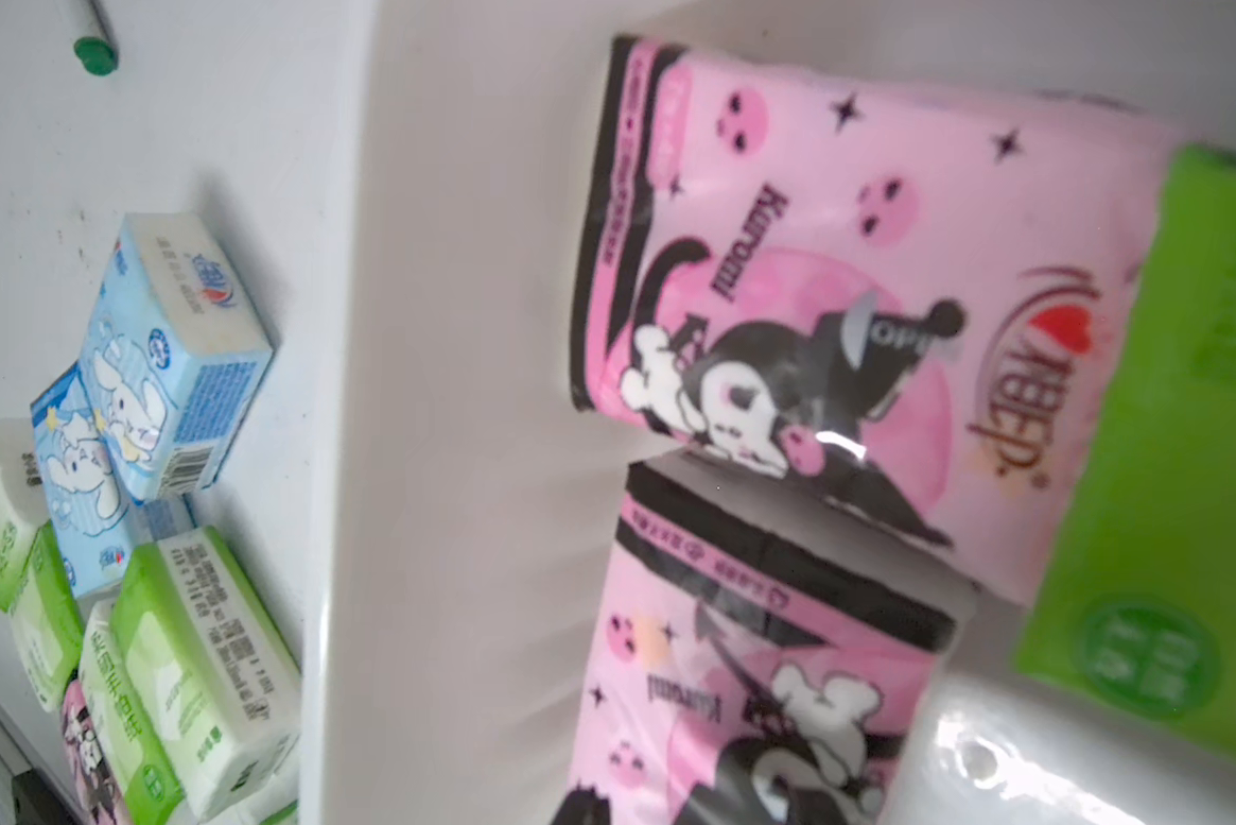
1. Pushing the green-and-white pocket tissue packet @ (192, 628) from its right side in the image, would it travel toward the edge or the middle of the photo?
The edge.
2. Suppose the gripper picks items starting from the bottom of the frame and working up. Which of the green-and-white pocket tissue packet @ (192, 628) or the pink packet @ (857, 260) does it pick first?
The green-and-white pocket tissue packet.
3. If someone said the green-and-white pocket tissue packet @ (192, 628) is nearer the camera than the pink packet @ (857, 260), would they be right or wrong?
Wrong.
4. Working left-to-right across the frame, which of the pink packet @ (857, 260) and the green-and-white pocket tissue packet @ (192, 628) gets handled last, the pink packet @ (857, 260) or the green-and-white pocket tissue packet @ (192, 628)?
The pink packet.
